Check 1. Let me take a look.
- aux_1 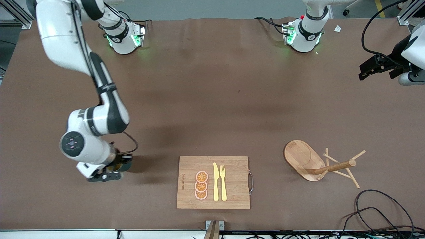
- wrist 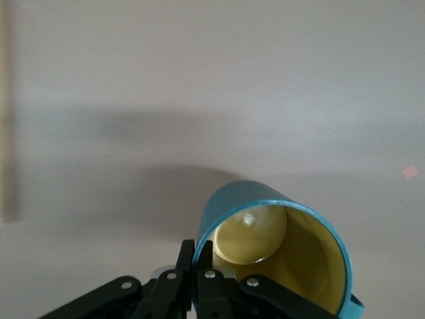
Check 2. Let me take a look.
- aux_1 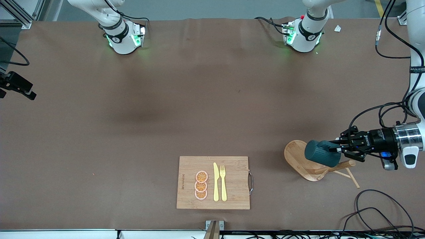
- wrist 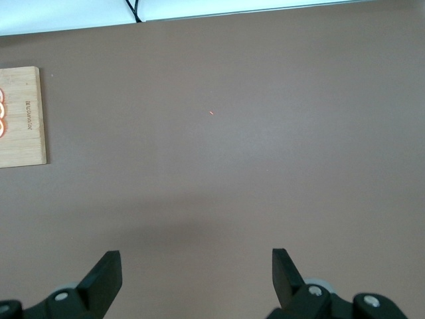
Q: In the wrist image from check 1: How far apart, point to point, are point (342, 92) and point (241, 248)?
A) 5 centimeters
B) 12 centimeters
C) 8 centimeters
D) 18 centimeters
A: D) 18 centimeters
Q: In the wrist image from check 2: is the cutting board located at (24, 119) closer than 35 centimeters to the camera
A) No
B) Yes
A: A) No
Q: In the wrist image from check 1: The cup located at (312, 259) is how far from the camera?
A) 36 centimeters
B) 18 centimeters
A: B) 18 centimeters
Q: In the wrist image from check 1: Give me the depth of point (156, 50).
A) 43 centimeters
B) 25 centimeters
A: B) 25 centimeters
